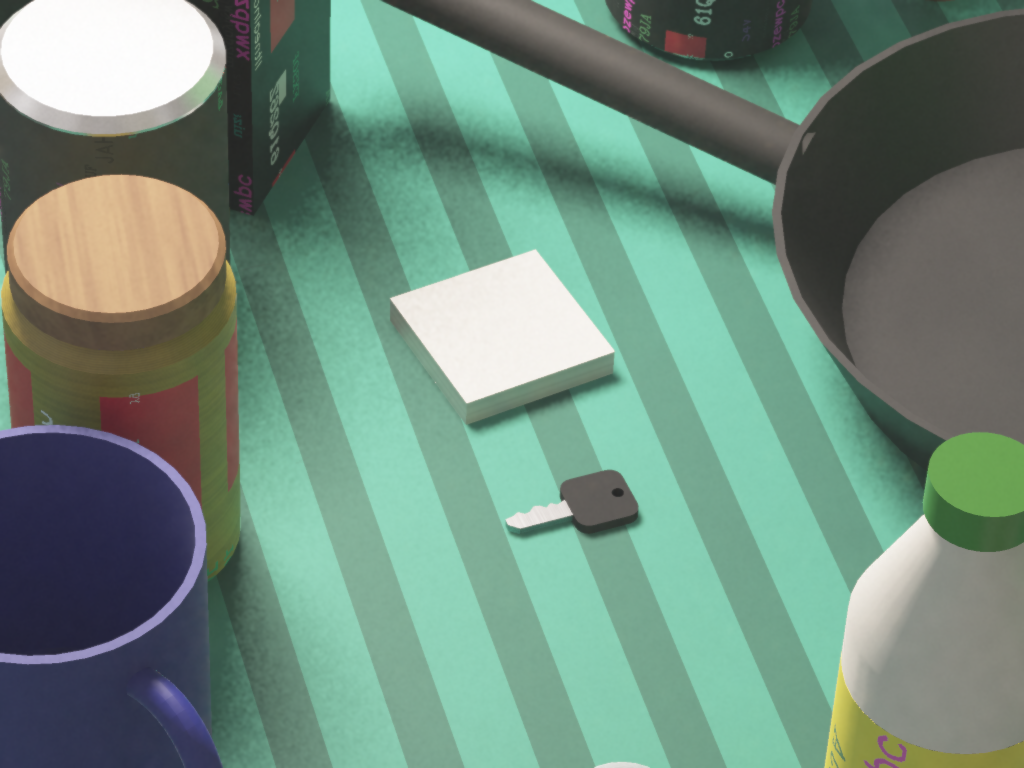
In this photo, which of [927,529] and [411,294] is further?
[411,294]

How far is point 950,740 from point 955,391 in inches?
10.65

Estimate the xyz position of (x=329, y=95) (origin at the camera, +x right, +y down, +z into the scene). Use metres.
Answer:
(-0.064, -0.102, 1.346)

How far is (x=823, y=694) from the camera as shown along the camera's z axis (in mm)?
1159

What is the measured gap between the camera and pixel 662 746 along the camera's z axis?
1.142 meters

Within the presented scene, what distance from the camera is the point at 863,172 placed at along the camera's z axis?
130.3 centimetres

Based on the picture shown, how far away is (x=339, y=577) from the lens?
118.6 centimetres

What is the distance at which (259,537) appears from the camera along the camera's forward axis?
1.197 metres

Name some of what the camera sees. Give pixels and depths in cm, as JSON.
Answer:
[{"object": "key", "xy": [583, 505], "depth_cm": 120.7}, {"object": "jar", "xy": [131, 331], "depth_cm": 108.9}]

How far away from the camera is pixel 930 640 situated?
3.225ft

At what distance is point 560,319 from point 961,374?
0.133 metres

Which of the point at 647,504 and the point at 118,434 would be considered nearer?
the point at 118,434

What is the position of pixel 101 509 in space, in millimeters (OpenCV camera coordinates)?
(-120, 37, 1111)

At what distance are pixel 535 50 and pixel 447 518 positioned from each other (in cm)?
17.7

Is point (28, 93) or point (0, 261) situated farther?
point (0, 261)

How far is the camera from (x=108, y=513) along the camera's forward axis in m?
1.111

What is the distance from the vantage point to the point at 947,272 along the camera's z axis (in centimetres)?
129.0

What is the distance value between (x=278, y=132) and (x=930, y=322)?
23.1 centimetres
